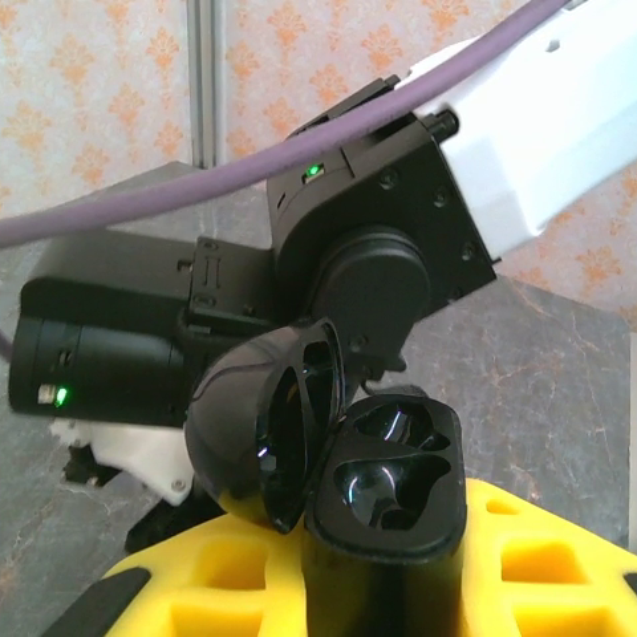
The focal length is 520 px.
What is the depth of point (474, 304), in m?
0.626
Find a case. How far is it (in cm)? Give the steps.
Pixel: (370, 470)
Opposite edges: (199, 386), (464, 488)
Size in the image = sqrt((464 - 199)^2 + (488 - 386)^2) = 284 px
Physical size: about 4.0 cm
Depth = focal length * physical size / size in the image = 520 * 4.0 / 284 = 7.3 cm
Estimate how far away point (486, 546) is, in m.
0.066
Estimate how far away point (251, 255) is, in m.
0.203
